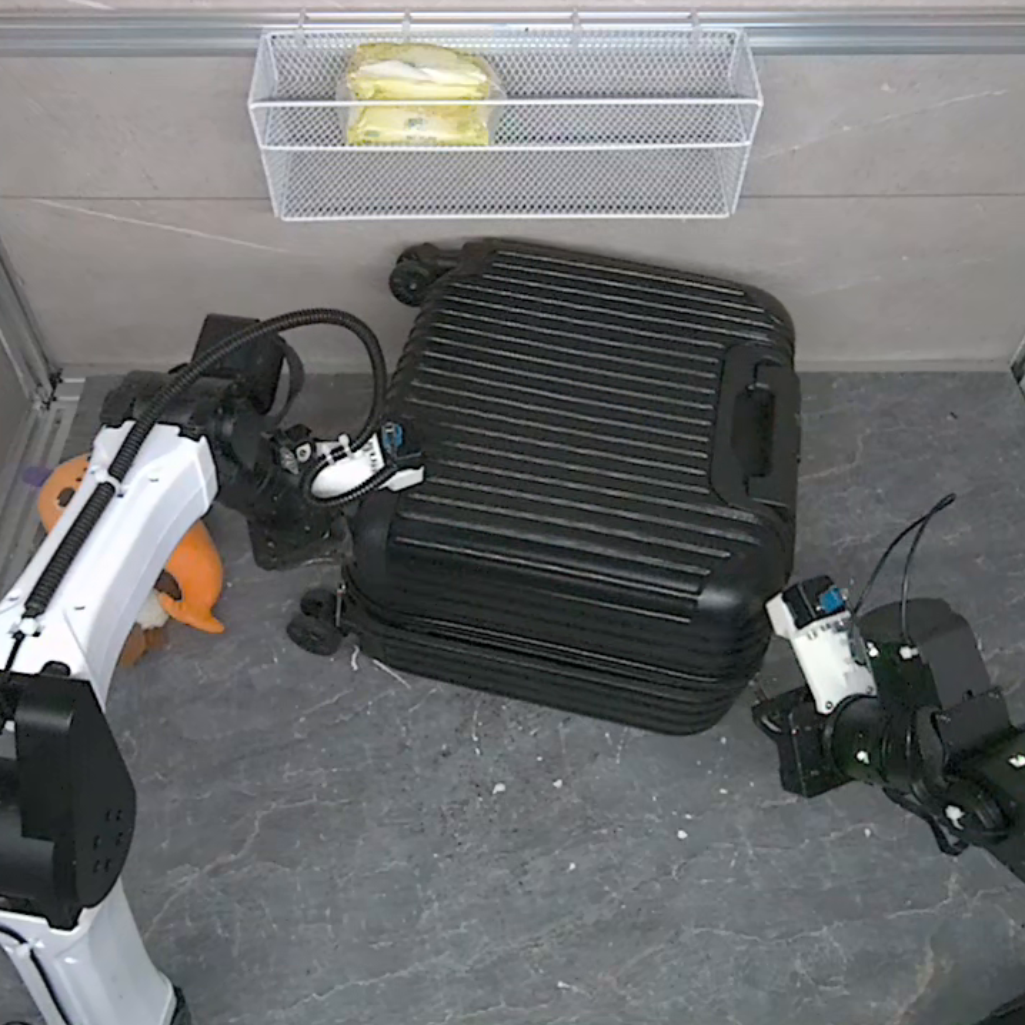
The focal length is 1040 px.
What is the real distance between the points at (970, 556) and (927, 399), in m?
0.22
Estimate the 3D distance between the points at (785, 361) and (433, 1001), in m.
0.62
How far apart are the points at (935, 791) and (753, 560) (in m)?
0.23
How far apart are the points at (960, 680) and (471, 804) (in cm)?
43.5
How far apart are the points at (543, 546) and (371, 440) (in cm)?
15.9
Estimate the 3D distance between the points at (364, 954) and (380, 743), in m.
0.18
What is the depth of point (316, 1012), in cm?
80.2
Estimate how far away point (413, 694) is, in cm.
97.1
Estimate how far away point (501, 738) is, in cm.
94.1
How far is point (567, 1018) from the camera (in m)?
0.80
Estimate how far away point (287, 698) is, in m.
0.97
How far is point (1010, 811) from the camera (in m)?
0.58
